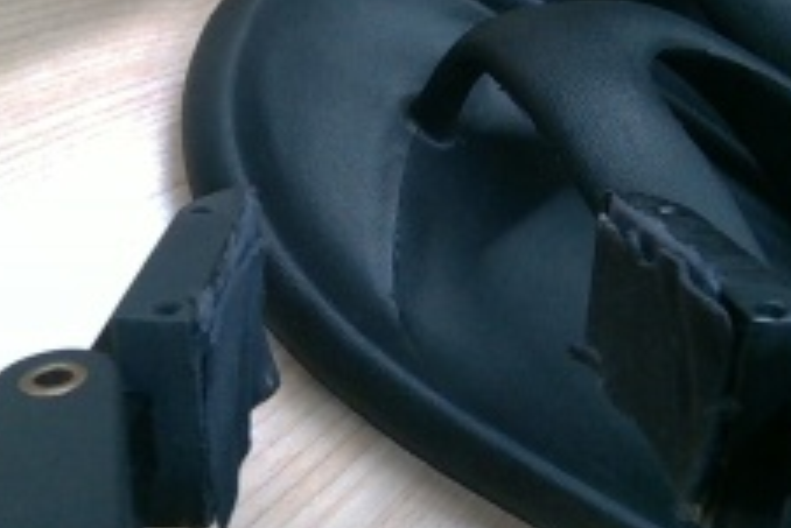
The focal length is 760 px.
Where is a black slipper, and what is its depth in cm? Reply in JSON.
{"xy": [432, 194], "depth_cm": 17.5}
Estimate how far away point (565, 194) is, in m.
0.189
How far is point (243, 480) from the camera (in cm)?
15.5
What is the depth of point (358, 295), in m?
0.161
